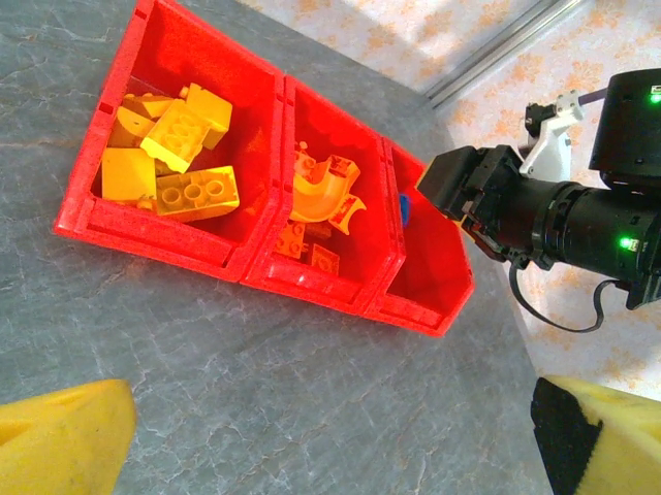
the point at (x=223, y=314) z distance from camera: 309 mm
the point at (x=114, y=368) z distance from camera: 247 mm
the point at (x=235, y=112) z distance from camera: 363 mm
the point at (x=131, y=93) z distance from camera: 322 mm
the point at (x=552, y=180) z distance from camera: 332 mm
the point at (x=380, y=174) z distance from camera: 386 mm
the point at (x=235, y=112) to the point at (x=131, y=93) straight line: 85 mm
